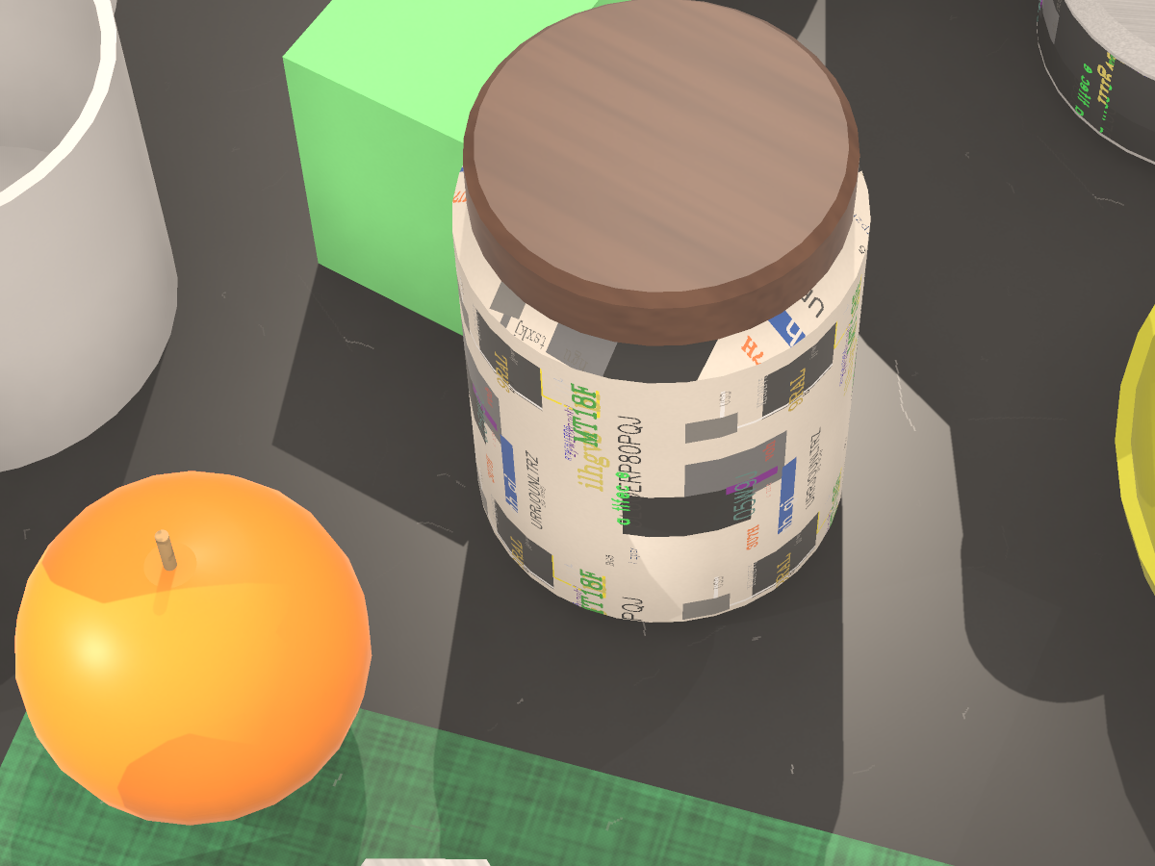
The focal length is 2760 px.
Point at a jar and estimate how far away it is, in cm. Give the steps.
Position in the image: (660, 304)
Edges: (461, 311), (860, 311)
Apparent span = 860 − 461 = 399 px
Real span ≈ 7.2 cm
Depth = focal length × real span ÷ apparent span = 2760 × 7.2 ÷ 399 = 49.8 cm
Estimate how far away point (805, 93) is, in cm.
48.7
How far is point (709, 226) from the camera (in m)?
0.471
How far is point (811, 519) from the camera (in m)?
0.544
